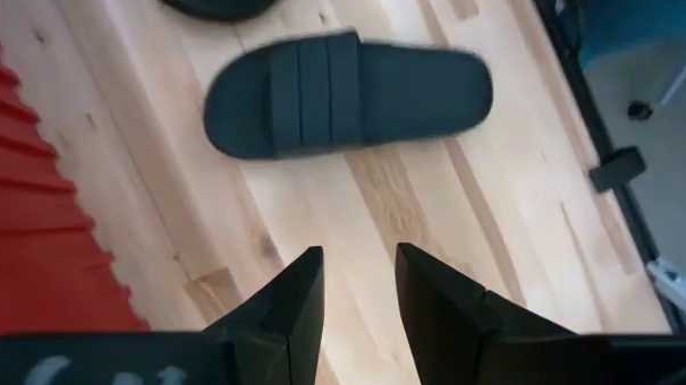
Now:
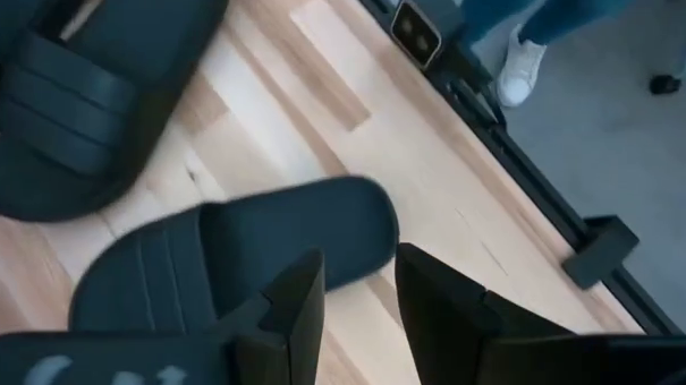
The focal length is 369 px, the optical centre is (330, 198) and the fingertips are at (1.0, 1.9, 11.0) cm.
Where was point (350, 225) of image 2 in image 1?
[456, 92]
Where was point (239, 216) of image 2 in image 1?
[375, 59]
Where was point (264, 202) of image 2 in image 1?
[395, 53]
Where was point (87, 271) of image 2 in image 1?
[220, 73]
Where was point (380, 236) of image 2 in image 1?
[475, 108]
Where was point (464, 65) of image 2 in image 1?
out of view
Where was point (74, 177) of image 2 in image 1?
out of view
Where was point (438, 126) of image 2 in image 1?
[529, 40]
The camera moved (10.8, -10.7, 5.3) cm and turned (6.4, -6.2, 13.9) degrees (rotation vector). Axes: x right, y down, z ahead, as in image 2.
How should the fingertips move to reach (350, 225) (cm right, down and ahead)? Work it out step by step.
In image 1: (456, 92)
Lens distortion: small
Without the rotation = (456, 92) rotated by (-6.4, 6.2, -13.9) degrees = (472, 100)
Shift in y = 100 - 225 = -125 px
Pixels from centre = 100 - 198 = -98 px
Depth = (focal length × move down - pixels from centre × move ahead) / shift = (369 × (-10.7) - (-98) × 5.3) / (-125) = (-3948.3 - (-519.4)) / (-125) = -3428.9 / (-125) = 27.4 cm
Right of the camera = (x - centre x) × depth / focal length = (350 - 330) × 27.4 / 369 = 1.5 cm
Down from the camera = (y - centre y) × depth / focal length = (225 - 198) × 27.4 / 369 = 2.0 cm
From the fingertips = (right, down, depth) - fingertips = (1.5, 2.0, 27.4) - (1.0, 1.9, 11.0) = (0.5, 0.1, 16.4) cm
Between the fingers? no
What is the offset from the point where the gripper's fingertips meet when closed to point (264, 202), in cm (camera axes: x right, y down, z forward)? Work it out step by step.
In image 1: (395, 53)
Lens distortion: small
Without the rotation = (395, 53) rotated by (-6.4, 6.2, -13.9) degrees = (402, 80)
Shift in x = 402 - 264 = 138 px
Pixels from centre = 402 - 330 = 72 px
Depth = (focal length × move right - pixels from centre × move ahead) / shift = (369 × 10.8 - 72 × 5.3) / 138 = (3985.2 - 381.6) / 138 = 3603.6 / 138 = 26.1 cm
Right of the camera = (x - centre x) × depth / focal length = (264 - 330) × 26.1 / 369 = -4.7 cm
Down from the camera = (y - centre y) × depth / focal length = (202 - 198) × 26.1 / 369 = 0.3 cm
From the fingertips = (right, down, depth) - fingertips = (-4.7, 0.3, 26.1) - (1.0, 1.9, 11.0) = (-5.7, -1.6, 15.1) cm
Between the fingers? no
